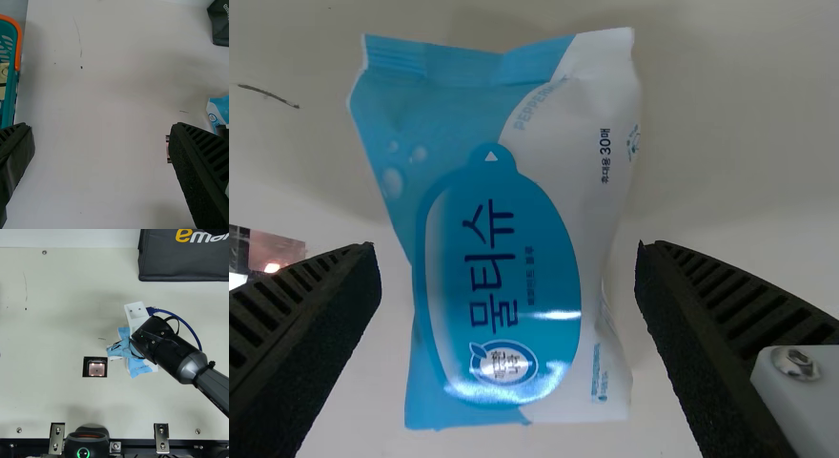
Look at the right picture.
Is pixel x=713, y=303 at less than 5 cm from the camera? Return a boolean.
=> False
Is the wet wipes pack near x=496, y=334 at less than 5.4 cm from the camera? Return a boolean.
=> False
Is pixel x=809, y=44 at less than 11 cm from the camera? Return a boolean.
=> False
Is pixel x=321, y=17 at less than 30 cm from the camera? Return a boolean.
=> True
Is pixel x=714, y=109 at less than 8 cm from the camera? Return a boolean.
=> False
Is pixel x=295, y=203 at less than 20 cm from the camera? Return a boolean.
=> True
